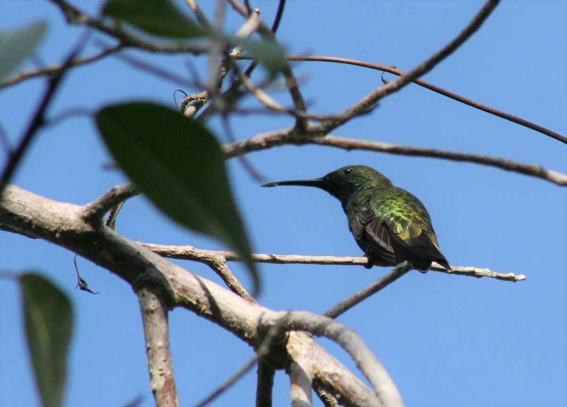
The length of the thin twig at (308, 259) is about 15 centimetres.
